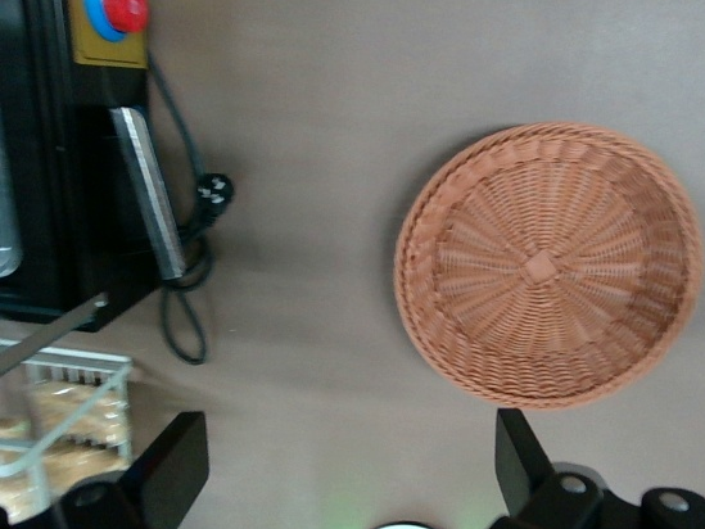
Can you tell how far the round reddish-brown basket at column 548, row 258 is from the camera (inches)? 20.2
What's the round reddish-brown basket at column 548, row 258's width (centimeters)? 29.1
